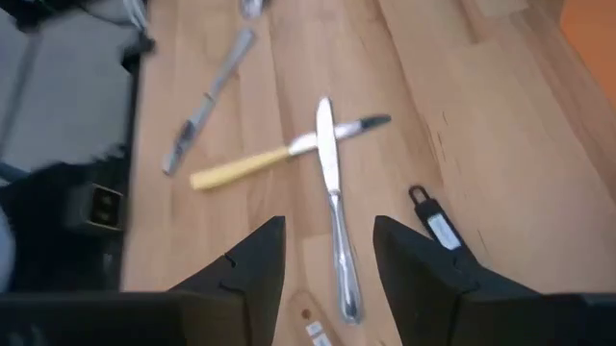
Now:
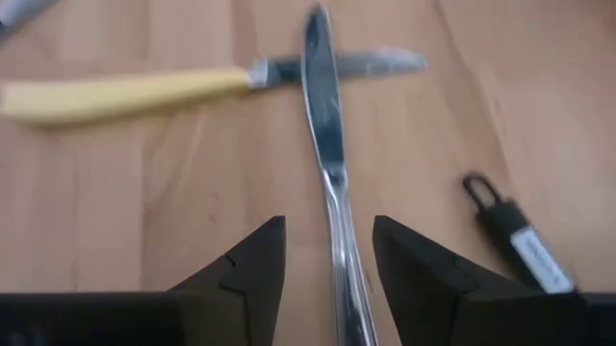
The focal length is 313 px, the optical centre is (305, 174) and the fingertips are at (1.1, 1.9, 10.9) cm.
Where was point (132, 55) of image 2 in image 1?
[237, 147]
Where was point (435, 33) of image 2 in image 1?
[399, 95]
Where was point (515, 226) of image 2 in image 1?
[431, 213]
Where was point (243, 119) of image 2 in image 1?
[289, 172]
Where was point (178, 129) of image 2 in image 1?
[260, 182]
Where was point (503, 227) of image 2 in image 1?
[424, 214]
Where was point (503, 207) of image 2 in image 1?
[429, 203]
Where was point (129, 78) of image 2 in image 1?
[236, 160]
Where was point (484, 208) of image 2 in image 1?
[418, 204]
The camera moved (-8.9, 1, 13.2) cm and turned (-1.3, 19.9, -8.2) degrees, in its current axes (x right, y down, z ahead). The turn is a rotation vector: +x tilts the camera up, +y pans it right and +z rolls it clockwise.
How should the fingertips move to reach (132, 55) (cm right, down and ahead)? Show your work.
Match in image 1: (237, 147)
Lens distortion: small
With the camera's turn undone = (237, 147) rotated by (1.3, -19.9, 8.2) degrees = (114, 116)
Shift in y = 116 - 55 = 61 px
Pixels from centre = 116 - 174 = -58 px
Depth = (focal length * move down - pixels from centre * move ahead) / shift = (313 * 1 - (-58) * 13.2) / 61 = (313 - (-765.6)) / 61 = 1078.6 / 61 = 17.7 cm
Right of the camera = (x - centre x) * depth / focal length = (132 - 305) * 17.7 / 313 = -9.8 cm
Down from the camera = (y - centre y) * depth / focal length = (55 - 174) * 17.7 / 313 = -6.7 cm
Offset = (right, down, depth) - fingertips = (-9.8, -6.7, 17.7) - (1.1, 1.9, 10.9) = (-10.9, -8.6, 6.8) cm
Would the fingertips close on that exact spot? no
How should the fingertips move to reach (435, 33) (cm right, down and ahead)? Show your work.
Match in image 1: (399, 95)
Lens distortion: small
With the camera's turn undone = (399, 95) rotated by (1.3, -19.9, 8.2) degrees = (298, 97)
Shift in x = 298 - 435 = -137 px
Pixels from centre = 298 - 305 = -7 px
Depth = (focal length * move right - pixels from centre * move ahead) / shift = (313 * (-8.9) - (-7) * 13.2) / (-137) = (-2785.7 - (-92.4)) / (-137) = -2693.3 / (-137) = 19.7 cm
Right of the camera: about 8.3 cm
Down from the camera: about -9.0 cm
Offset = (right, down, depth) - fingertips = (8.3, -9.0, 19.7) - (1.1, 1.9, 10.9) = (7.2, -10.9, 8.8) cm
Would the fingertips close on that exact spot? no
